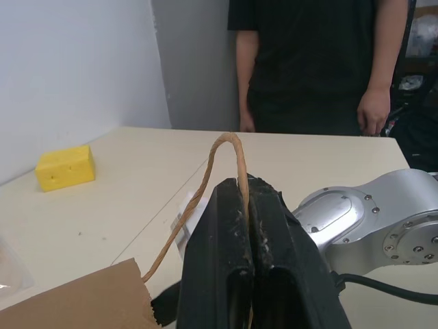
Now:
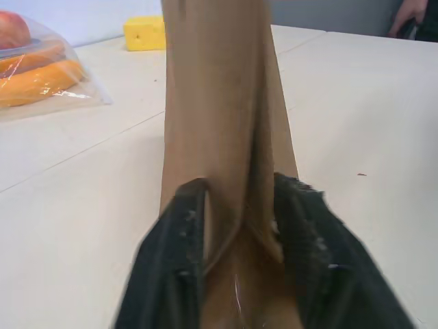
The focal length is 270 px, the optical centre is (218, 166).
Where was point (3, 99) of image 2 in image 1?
out of view
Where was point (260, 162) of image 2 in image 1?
moved
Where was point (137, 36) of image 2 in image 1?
[52, 177]
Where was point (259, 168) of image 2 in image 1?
moved
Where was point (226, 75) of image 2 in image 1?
out of view
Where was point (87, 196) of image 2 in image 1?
out of view
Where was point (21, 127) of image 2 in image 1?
out of view
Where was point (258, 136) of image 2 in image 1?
moved
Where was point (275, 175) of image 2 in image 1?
on the gripper
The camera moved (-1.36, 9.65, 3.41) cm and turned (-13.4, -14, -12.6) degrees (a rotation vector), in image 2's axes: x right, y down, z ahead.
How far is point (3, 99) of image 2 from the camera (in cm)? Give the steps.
Match in image 1: out of view, so can't triangulate
Depth by eye ≈ 32.8 cm
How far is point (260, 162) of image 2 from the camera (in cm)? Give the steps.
Match in image 1: it moved, so can't triangulate
Depth by eye ≈ 7.8 cm
